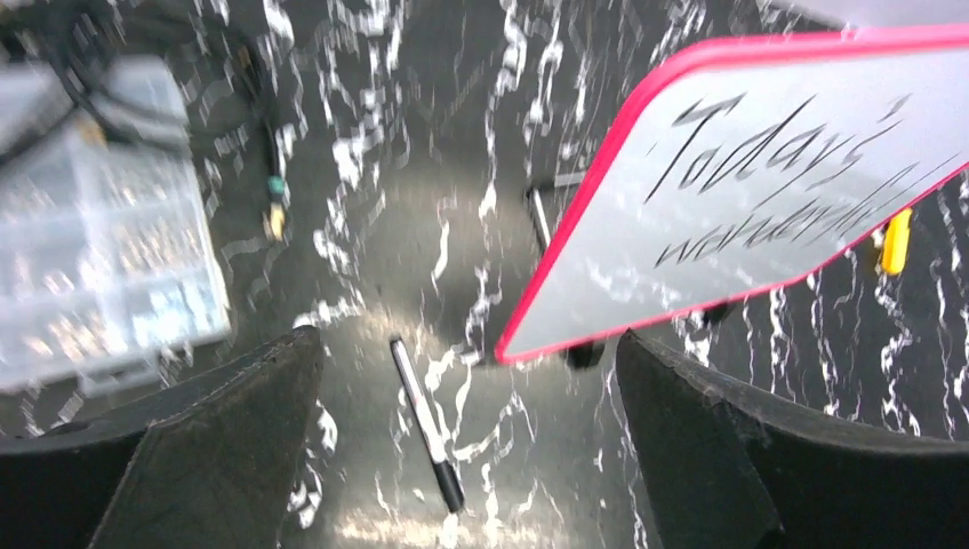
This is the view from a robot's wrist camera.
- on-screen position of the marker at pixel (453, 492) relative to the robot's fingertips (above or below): below
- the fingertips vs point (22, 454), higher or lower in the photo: higher
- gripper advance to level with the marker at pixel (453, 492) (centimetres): 3.3
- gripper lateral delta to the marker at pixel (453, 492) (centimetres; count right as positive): -1.5
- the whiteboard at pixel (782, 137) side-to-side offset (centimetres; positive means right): 15.4
